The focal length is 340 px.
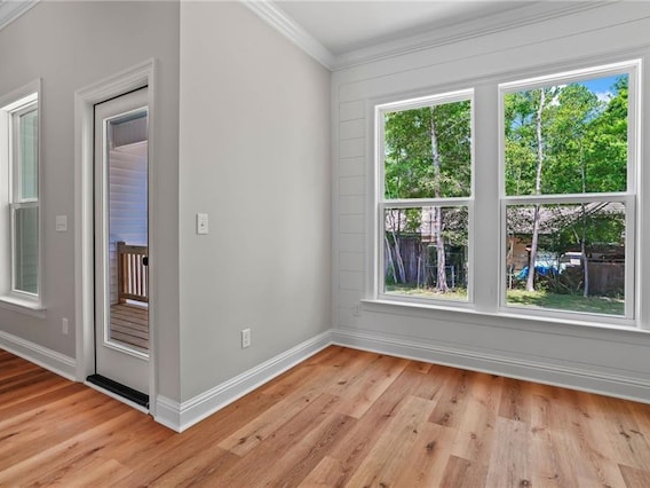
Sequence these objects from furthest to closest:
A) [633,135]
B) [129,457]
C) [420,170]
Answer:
1. [420,170]
2. [633,135]
3. [129,457]

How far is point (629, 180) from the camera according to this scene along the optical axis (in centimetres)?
232

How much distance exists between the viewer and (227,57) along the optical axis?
2267 mm

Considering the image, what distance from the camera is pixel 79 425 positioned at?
2.05m

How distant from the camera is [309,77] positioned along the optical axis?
3.13 meters

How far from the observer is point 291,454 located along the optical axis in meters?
1.78

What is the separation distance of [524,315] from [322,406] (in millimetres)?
1716

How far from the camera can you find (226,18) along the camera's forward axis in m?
2.25

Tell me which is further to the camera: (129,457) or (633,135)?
(633,135)

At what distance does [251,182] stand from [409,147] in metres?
1.55

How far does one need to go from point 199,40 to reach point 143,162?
2.83 ft

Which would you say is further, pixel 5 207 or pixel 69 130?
pixel 5 207

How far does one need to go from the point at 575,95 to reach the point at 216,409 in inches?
132

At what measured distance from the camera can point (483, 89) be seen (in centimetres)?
274

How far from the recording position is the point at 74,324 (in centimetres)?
263

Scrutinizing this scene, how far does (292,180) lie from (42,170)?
199 cm

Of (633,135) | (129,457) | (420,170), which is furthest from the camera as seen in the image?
(420,170)

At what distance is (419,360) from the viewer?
9.84 feet

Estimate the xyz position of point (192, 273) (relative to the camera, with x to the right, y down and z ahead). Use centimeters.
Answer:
(-77, 17, 206)

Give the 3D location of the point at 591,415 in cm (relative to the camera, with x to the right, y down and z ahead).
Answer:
(166, 107, 208)

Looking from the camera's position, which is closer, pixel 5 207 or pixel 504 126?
pixel 504 126

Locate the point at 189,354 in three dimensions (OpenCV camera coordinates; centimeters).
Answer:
(-79, 65, 205)

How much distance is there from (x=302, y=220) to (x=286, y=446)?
1.77m
